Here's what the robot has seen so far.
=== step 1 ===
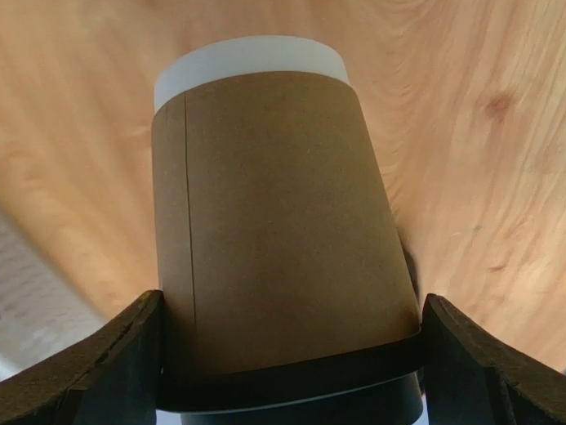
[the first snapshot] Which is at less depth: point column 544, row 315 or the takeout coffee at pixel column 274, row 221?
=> The takeout coffee at pixel column 274, row 221.
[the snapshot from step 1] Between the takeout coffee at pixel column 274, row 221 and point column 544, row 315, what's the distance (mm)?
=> 329 mm.
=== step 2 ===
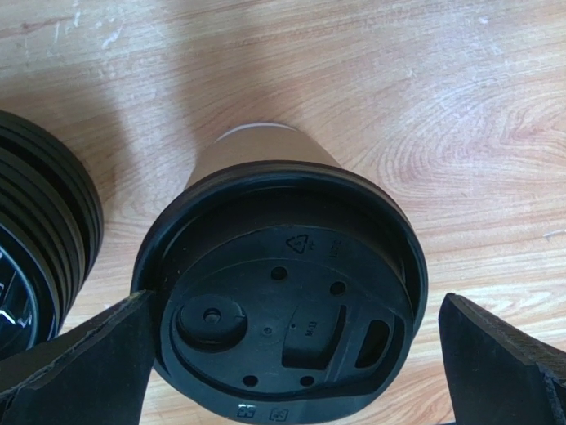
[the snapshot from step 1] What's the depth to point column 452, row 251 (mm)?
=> 334 mm.
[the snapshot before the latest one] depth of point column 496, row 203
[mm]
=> 297 mm.
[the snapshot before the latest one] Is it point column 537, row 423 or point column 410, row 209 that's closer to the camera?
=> Point column 537, row 423.
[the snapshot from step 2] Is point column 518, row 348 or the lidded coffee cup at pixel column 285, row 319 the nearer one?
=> Point column 518, row 348.
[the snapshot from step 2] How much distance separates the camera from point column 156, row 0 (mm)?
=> 210 mm.
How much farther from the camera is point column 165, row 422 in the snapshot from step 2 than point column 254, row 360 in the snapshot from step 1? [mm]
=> 191 mm.
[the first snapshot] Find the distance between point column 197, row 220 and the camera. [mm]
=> 129 mm.
